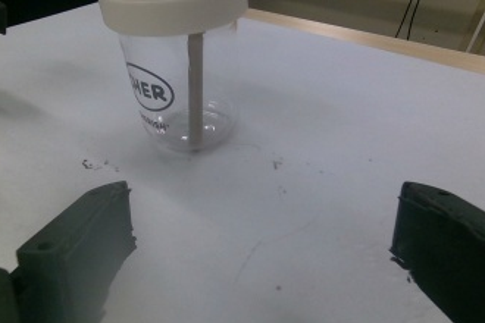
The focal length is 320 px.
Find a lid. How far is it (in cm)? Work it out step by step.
Pixel: (135, 18)
Edges: (103, 18), (235, 18)
Apparent size = 235 - 103 = 132 px
Actual size ≈ 7.0 cm
Depth = focal length × actual size / apparent size = 320 × 7.0 / 132 = 17.0 cm
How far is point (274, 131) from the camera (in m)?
0.241
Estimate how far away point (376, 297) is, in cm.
14.5
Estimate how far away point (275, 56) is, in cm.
33.7
